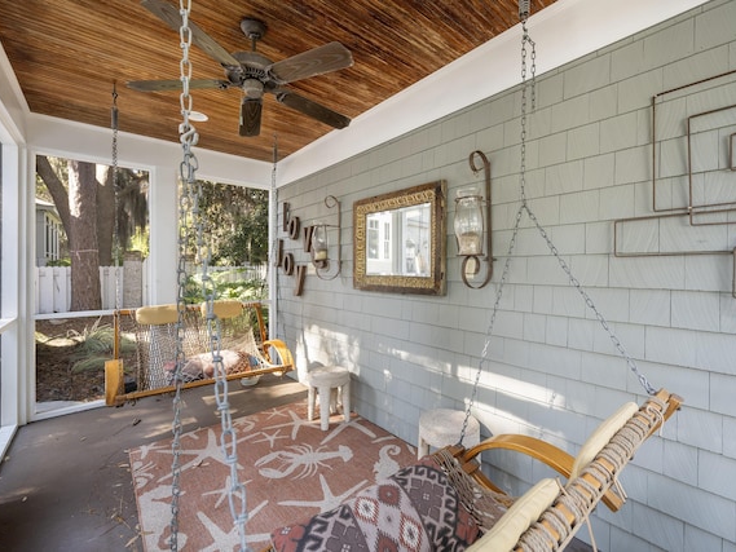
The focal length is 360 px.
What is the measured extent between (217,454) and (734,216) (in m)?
3.46

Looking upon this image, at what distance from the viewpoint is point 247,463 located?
2.71 m

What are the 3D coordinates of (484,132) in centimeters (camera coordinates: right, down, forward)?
(79, -97, 238)

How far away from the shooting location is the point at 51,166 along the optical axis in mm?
4418

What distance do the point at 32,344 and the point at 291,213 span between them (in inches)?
113

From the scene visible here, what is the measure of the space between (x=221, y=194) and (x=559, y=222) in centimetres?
631

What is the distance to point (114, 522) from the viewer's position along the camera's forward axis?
2.14 m

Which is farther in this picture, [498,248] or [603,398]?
[498,248]

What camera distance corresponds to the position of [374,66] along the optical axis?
263 cm

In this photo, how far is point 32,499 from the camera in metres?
2.35

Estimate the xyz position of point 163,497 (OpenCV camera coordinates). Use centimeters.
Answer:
(-132, 143, 236)

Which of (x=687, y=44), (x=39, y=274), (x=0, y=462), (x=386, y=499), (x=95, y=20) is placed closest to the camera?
(x=386, y=499)

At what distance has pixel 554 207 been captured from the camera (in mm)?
2013

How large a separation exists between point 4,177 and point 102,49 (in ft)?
5.71

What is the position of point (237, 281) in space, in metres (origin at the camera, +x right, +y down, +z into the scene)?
(-2.16, 0.08, 6.03)

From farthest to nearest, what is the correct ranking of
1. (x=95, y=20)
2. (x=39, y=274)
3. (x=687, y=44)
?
1. (x=39, y=274)
2. (x=95, y=20)
3. (x=687, y=44)

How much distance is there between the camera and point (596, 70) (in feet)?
6.03

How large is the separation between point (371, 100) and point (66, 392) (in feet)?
14.6

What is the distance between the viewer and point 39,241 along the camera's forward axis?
435cm

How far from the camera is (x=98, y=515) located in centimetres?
221

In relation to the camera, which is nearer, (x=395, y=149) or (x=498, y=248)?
(x=498, y=248)

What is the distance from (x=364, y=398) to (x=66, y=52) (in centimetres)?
355

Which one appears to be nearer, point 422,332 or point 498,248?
point 498,248
